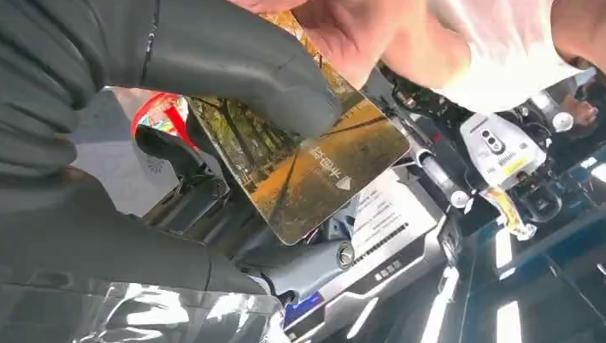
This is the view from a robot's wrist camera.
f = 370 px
Prompt: How much farther than pixel x=147, y=115 is pixel x=413, y=181 from the camera?
Response: Roughly 5.60 m

Prompt: How much farther than pixel x=482, y=144 is pixel x=412, y=181 from the camera?
Response: Roughly 4.28 m

Prompt: depth of pixel x=518, y=221
Response: Roughly 1.68 m

Prompt: What's the spatial distance between pixel x=518, y=221 and pixel x=444, y=179?
Response: Roughly 0.40 m

Prompt: Pixel x=443, y=174 — depth?
Response: Roughly 1.85 m

Prompt: How much distance lies between pixel x=413, y=181 and pixel x=443, y=174, point to point?
Response: Roughly 4.29 m

